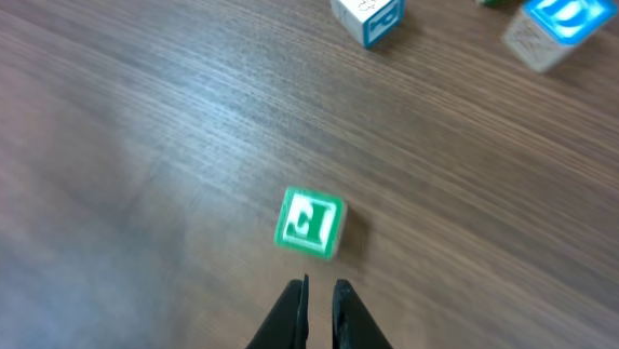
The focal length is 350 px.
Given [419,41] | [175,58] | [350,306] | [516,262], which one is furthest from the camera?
[175,58]

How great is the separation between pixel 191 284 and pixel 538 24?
0.235m

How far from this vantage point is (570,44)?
0.533 feet

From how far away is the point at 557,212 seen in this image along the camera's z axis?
0.182 m

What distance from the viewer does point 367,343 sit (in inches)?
2.42

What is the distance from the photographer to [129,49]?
24.2cm

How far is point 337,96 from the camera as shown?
212 millimetres

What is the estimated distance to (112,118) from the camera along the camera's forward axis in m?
0.236

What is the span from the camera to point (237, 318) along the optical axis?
20.3 centimetres

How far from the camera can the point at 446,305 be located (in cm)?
18.5

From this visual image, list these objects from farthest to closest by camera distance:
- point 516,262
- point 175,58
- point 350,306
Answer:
point 175,58 → point 516,262 → point 350,306

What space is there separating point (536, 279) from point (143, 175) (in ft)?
0.772

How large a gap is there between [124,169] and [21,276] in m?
0.095

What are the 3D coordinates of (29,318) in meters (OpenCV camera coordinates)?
(-0.174, 0.090, 0.224)

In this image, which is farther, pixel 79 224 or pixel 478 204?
pixel 79 224

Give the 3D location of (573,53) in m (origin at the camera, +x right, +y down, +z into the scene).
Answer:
(0.150, -0.069, 0.192)

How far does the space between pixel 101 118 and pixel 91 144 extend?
0.73 inches

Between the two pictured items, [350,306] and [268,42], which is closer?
[350,306]

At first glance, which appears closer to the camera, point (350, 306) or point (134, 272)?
point (350, 306)

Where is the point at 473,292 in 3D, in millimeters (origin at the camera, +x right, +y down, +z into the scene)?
(87, 62, 183)

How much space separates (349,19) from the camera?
0.199 meters

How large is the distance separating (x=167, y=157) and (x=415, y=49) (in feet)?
0.550

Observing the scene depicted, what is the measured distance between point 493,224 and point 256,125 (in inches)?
5.80
